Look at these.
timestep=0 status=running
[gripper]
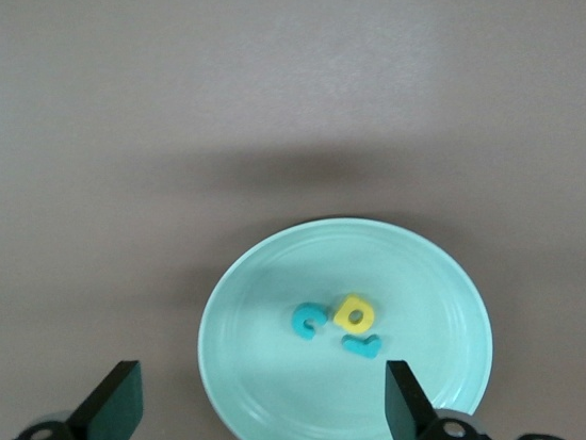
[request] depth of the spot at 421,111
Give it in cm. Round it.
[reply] approx. 27 cm
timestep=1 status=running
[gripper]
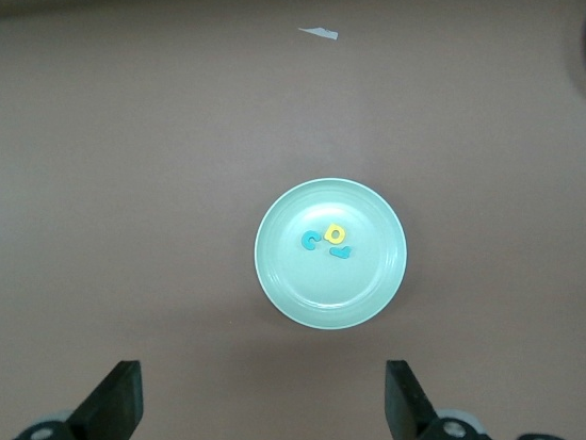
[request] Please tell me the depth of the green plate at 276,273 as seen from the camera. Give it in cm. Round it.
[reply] approx. 55 cm
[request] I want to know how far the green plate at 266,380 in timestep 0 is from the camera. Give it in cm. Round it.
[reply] approx. 31 cm
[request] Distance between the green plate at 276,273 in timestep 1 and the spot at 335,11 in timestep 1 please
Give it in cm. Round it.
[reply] approx. 37 cm
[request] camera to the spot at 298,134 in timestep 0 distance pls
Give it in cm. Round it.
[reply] approx. 27 cm
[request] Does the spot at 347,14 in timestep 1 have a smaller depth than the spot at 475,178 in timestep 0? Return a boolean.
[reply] false
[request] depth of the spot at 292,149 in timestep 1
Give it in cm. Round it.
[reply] approx. 56 cm
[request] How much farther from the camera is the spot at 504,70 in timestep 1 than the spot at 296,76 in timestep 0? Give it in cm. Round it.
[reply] 30 cm
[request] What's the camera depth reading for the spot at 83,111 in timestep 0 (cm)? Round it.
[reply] approx. 28 cm
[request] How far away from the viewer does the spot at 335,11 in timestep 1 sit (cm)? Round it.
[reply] approx. 56 cm
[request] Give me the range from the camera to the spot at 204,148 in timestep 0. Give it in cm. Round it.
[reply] approx. 28 cm
